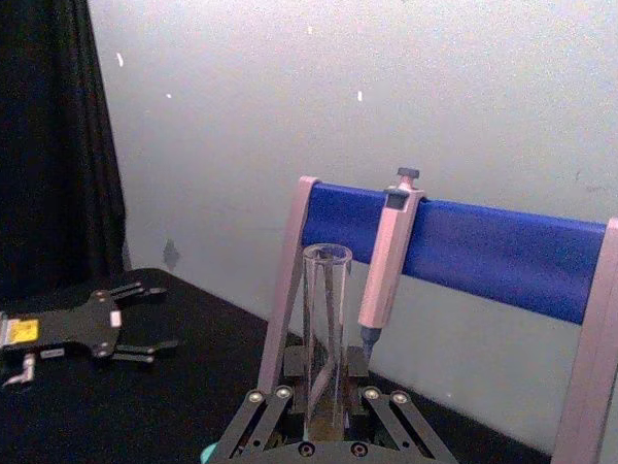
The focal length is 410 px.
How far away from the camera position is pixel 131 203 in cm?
95.7

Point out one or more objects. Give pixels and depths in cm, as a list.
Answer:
- open-mouthed test tube (327, 324): 13.4 cm

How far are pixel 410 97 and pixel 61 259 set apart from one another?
35.10 inches

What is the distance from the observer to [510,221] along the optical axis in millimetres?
298

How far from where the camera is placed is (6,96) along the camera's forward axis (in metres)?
0.829

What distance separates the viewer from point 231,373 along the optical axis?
1.777ft

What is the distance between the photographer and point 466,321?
17.89 inches

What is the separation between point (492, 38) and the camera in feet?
1.253

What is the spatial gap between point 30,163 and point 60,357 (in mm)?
681

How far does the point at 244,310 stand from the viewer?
2.365 feet

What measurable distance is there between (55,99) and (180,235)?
0.434 meters

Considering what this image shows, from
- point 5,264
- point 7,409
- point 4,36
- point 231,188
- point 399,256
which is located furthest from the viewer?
point 5,264

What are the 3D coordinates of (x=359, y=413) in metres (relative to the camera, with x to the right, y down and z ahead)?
(0.017, 0.060, 0.134)

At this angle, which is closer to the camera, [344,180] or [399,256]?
[399,256]

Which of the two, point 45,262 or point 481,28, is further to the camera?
point 45,262

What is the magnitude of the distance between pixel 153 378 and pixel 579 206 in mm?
518

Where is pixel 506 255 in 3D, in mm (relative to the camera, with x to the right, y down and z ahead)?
(145, 17, 298)

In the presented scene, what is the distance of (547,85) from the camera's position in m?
0.360
